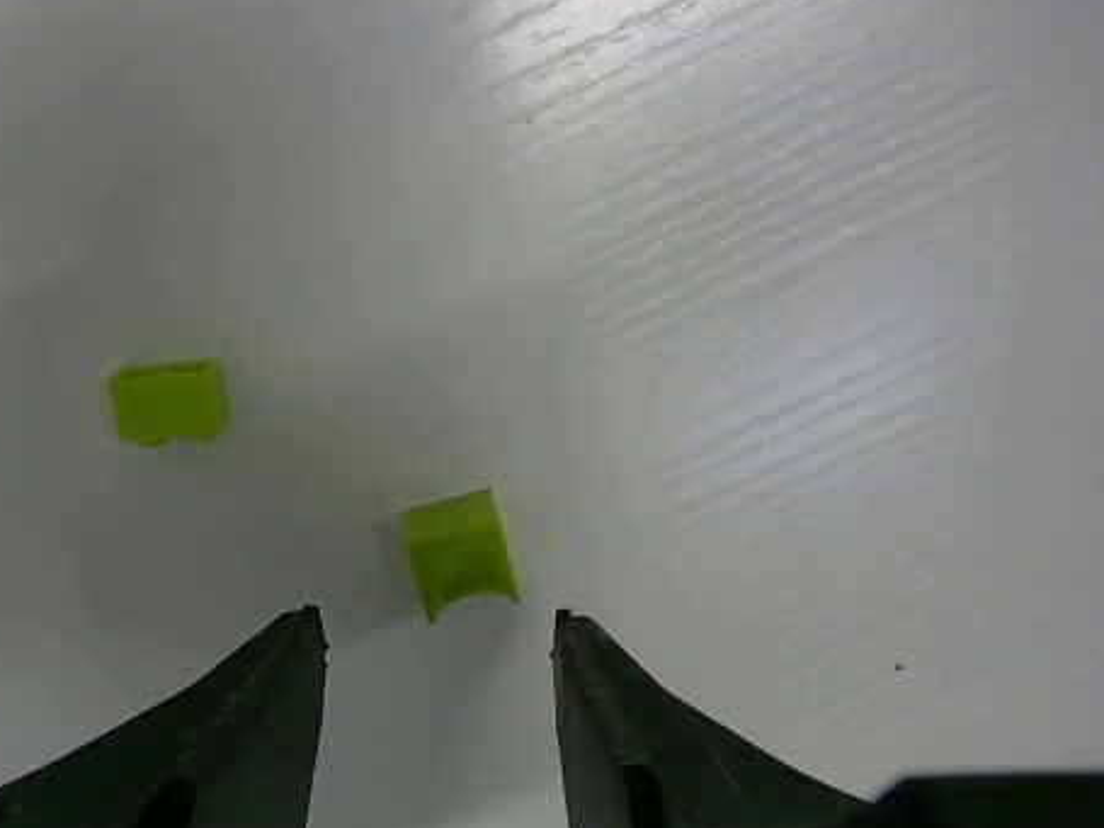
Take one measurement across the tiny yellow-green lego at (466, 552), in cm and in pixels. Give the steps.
Actual size ≈ 1.6 cm
Endpoints: (413, 568), (507, 541)
Size in pixels = √((507 − 413)² + (568 − 541)²) = 98 px
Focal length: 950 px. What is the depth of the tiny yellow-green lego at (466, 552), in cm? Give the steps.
Distance from the camera = focal length × actual size / size in pixels = 950 × 1.6 / 98 = 15.5 cm
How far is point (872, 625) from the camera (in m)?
0.178
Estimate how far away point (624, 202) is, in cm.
14.3
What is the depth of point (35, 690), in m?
0.170
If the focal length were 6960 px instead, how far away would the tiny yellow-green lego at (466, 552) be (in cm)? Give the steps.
Distance from the camera = focal length × actual size / size in pixels = 6960 × 1.6 / 98 = 113.6 cm
